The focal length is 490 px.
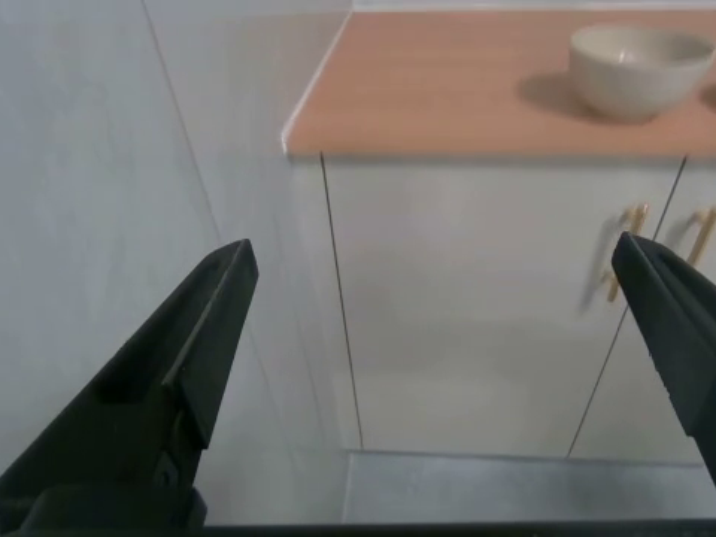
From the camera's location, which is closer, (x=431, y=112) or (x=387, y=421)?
(x=431, y=112)

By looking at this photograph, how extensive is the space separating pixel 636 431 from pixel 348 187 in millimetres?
699

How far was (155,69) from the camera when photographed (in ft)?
0.892

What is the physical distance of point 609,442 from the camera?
0.853 metres

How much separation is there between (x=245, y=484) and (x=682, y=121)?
1.841 ft

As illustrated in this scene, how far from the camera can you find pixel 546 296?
628mm

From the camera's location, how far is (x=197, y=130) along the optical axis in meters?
0.319

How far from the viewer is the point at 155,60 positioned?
272 millimetres

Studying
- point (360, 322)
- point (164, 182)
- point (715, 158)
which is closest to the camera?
point (164, 182)

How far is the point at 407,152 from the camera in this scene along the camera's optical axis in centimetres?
49.9

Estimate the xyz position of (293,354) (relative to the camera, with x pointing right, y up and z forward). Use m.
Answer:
(-0.072, -0.097, 0.555)

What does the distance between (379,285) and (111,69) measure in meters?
0.439

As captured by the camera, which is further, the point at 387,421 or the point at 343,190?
the point at 387,421

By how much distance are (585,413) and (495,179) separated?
0.511 metres

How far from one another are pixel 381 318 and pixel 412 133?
0.289 meters

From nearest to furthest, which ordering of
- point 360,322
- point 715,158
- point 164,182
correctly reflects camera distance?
point 164,182 < point 715,158 < point 360,322

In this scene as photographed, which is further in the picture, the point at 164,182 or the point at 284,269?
the point at 284,269

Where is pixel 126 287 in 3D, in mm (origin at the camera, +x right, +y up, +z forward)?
(-115, -9, 252)

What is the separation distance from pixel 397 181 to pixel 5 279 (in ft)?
1.291

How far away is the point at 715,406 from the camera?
79 mm

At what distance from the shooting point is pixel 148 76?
26.6 centimetres

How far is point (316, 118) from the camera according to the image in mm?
509

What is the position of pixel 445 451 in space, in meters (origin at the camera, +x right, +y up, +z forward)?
(0.170, -0.354, 0.922)
